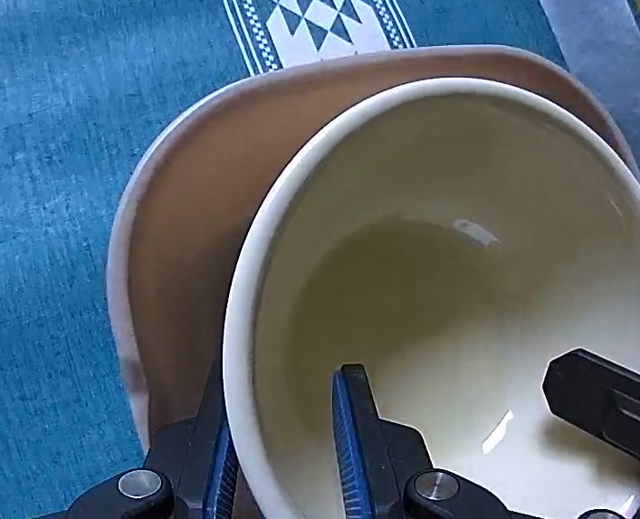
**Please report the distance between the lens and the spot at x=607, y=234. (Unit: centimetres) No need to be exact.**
13cm

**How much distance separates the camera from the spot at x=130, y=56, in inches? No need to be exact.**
7in

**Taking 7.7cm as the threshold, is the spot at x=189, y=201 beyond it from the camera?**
Yes

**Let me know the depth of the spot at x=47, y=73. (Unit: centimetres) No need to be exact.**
16cm

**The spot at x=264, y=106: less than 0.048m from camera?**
No

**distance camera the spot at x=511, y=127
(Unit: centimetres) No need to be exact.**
12cm

